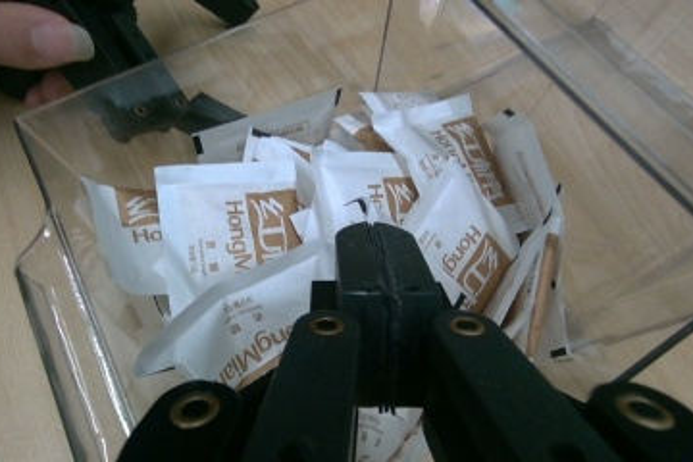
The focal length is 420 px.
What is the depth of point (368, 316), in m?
0.082
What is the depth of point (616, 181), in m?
0.235
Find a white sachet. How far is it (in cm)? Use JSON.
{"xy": [226, 212], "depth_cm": 14.6}
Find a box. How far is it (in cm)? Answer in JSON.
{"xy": [665, 72], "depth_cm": 26.9}
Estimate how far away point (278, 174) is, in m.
0.156
